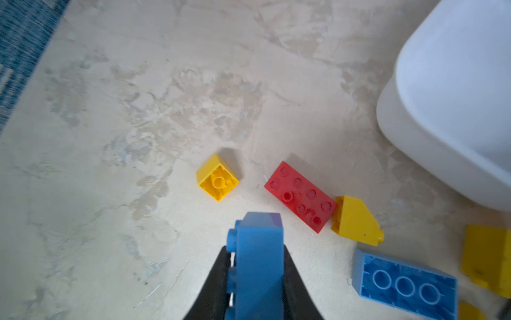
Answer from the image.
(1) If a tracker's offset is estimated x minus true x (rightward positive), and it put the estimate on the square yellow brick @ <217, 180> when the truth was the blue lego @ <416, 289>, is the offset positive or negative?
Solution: Negative
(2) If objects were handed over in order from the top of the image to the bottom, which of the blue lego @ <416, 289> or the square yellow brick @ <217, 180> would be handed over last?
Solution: The blue lego
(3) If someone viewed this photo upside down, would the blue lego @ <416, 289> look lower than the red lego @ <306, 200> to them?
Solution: No
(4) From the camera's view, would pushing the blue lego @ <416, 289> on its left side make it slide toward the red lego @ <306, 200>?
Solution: No
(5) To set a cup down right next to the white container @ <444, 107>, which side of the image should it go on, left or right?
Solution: Right
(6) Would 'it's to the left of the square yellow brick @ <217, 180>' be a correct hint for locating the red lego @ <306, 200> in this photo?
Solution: No
